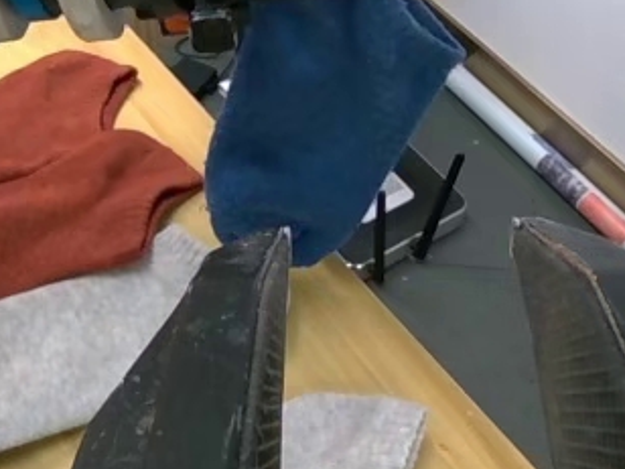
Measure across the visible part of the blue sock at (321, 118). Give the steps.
Actual size ≈ 8.1 cm
Edge pixels: (231, 89), (405, 145)
Apparent size = √((405 - 231)² + (145 - 89)²) = 183 px
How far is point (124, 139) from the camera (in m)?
0.48
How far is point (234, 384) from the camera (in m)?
0.07
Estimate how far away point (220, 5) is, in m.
0.25
